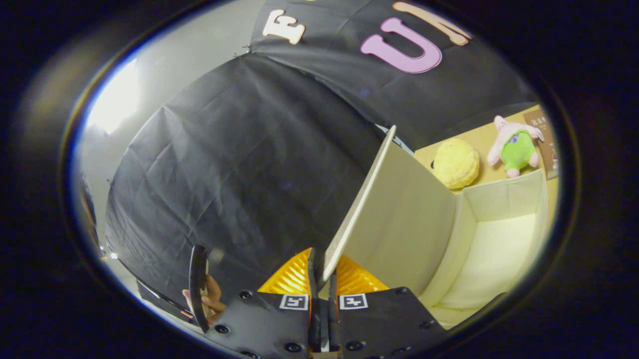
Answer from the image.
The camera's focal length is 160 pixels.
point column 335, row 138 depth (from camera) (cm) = 70.4
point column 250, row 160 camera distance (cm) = 56.4
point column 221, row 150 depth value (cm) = 53.1
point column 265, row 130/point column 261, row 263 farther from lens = point column 265, row 130
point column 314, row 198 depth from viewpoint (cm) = 61.9
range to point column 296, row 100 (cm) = 66.6
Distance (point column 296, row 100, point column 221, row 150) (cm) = 42.6
